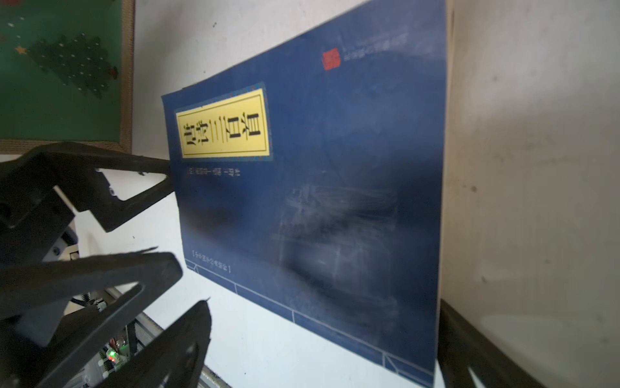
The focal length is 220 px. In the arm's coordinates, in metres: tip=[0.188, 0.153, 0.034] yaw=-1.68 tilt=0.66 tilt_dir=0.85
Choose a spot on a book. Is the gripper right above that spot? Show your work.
Book: pixel (318, 201)
Where the gripper would land: (333, 295)
Gap right in the picture ≈ -0.005 m
Gap up in the picture ≈ 0.045 m
Picture right, in the arm's axes = (cos(yaw), sin(yaw)) = (cos(-1.68), sin(-1.68)) = (-0.109, -0.994)
Picture up, in the arm's axes = (-sin(yaw), cos(yaw)) = (0.994, -0.109)
Move = gap right · picture right + gap up · picture up = -0.005 · (-0.109, -0.994) + 0.045 · (0.994, -0.109) = (0.045, 0.000) m
New position = tip + move = (0.188, 0.153) + (0.045, 0.000) = (0.233, 0.153) m
Length of the move = √(0.045² + 0.000²) = 0.045 m
Lined up (within 0.02 m)? 0.045 ≥ 0.02, so no
